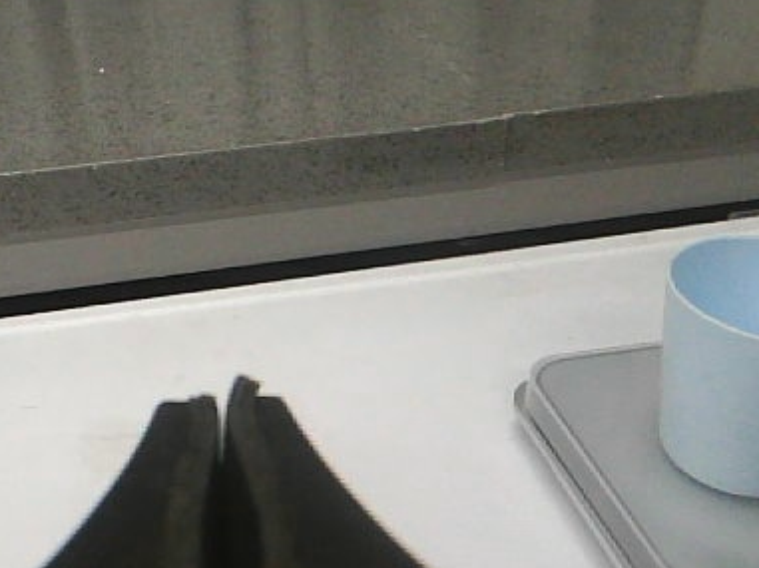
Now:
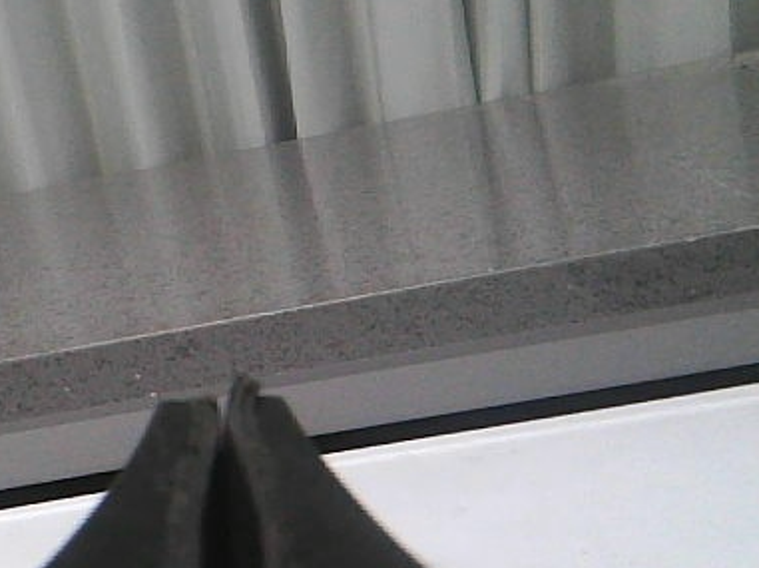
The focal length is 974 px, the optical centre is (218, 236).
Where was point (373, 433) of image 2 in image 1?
[103, 291]
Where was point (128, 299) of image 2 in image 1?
out of view
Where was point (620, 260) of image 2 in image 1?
[351, 144]
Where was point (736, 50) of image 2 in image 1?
out of view
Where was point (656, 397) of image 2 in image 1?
[360, 267]
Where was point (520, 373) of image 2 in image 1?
[249, 241]
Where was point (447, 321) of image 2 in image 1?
[185, 192]
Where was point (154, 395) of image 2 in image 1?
out of view
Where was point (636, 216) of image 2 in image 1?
[372, 94]
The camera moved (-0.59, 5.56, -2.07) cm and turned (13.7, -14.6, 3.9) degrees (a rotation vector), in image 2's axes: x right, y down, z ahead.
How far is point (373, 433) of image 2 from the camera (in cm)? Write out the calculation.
Match in image 1: (103, 291)
Lens distortion: small
Without the rotation = (103, 291) rotated by (-13.7, 14.6, -3.9) degrees = (367, 534)
Shift in y = 534 - 433 = 101 px
Pixels from centre = 534 - 236 = 298 px
Depth = (focal length * move down - pixels from centre * move ahead) / shift = (974 * 5.56 - 298 * (-2.07)) / 101 = (5415.44 - (-616.86)) / 101 = 6032.3 / 101 = 59.7 cm
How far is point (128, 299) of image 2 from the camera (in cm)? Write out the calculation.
Match in image 1: out of view, so can't triangulate
Depth by eye: about 65.3 cm
